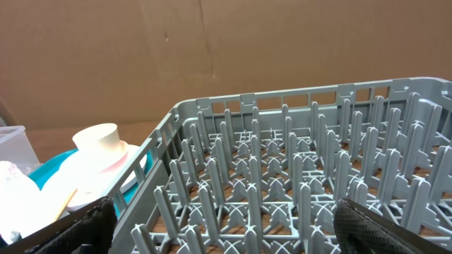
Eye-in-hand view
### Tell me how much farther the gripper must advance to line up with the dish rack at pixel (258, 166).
21 cm.

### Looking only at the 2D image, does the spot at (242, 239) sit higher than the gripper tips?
No.

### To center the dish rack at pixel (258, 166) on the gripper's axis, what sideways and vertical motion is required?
5 cm right; 12 cm down.

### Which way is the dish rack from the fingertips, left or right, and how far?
5 cm right.

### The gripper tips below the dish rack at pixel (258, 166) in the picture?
Yes.

